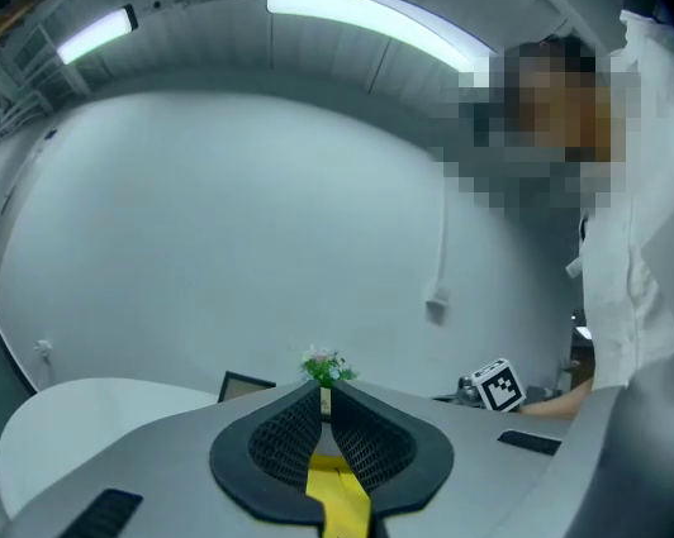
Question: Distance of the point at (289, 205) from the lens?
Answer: Approx. 72 cm.

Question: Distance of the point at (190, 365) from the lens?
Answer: Approx. 49 cm.

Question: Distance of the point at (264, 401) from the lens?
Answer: Approx. 7 cm.

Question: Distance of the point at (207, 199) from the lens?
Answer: Approx. 65 cm.

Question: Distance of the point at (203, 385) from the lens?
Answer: Approx. 49 cm.

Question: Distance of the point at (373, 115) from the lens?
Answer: Approx. 97 cm.

